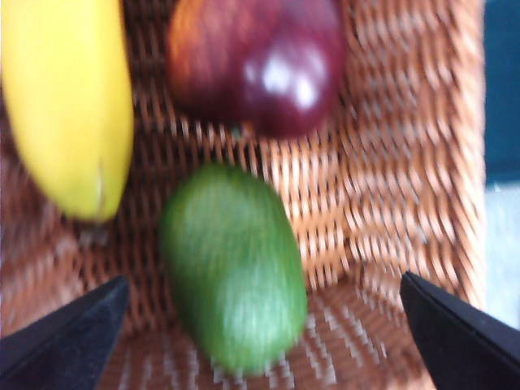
Question: how far ahead of the gripper tips is the yellow banana seen at (68, 105) along its axis
Give it in centimeters. Leave out the unit.
Answer: 1.4

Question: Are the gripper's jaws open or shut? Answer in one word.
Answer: Open

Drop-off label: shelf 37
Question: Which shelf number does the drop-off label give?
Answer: The label gives shelf 37.

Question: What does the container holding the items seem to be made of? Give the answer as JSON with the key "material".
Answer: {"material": "wicker"}

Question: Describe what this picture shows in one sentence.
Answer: A gripper's dark jaws are over a brown woven basket holding a yellow banana-like fruit, a shiny dark red fruit and a green oval fruit.

Question: How far does the wicker basket seen at (390, 162) sit to either side of the jaws? Give it in centimeters.
Answer: right: 5.4

